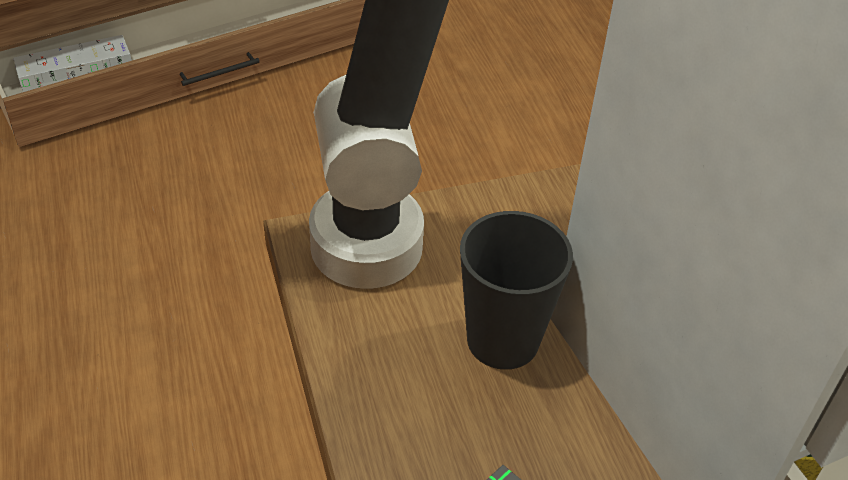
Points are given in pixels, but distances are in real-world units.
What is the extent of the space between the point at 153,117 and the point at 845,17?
185.3 cm

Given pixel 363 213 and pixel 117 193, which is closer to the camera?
pixel 363 213

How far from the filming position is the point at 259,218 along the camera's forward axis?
6.289 feet

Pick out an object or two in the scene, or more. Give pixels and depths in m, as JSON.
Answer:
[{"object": "cup", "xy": [513, 265], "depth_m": 0.692}]

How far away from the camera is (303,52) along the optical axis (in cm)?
221.1

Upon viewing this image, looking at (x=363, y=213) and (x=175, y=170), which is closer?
(x=363, y=213)

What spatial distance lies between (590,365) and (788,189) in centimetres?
26.0

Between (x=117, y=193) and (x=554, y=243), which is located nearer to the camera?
(x=554, y=243)

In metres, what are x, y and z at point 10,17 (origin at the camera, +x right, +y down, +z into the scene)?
(-0.780, -0.420, 1.969)

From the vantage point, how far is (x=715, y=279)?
20.58 inches

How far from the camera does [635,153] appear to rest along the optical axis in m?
0.56

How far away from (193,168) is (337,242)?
134.8 centimetres

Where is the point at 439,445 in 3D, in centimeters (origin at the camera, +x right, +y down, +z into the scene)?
(1.0, 12.8, 64.9)

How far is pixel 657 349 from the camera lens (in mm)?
597

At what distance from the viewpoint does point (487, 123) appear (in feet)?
6.98

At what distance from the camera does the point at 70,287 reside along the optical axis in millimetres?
1787

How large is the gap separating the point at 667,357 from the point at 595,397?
0.327 feet

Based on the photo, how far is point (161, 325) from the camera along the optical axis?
5.702 feet
